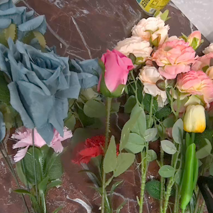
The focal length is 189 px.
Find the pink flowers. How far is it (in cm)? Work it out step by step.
Pixel: (185, 76)
Edges: (191, 94), (204, 73)
Apparent span = √((204 - 191)² + (94 - 73)²) = 25 px
Physical span ≈ 4.2 cm
Depth = focal length · physical span / apparent span = 189 · 4.2 / 25 = 31.8 cm
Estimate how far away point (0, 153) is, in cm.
27.7
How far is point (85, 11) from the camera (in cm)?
36.9
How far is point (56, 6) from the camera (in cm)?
35.1
